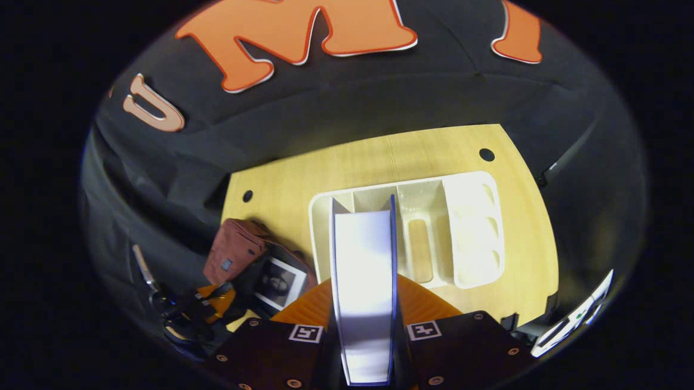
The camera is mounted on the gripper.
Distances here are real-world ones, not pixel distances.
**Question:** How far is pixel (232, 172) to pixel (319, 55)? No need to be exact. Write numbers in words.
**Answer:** Sixty-seven centimetres

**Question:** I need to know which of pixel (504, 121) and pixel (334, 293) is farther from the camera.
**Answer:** Pixel (504, 121)

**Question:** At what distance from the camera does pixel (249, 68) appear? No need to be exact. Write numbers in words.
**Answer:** Twenty-five centimetres

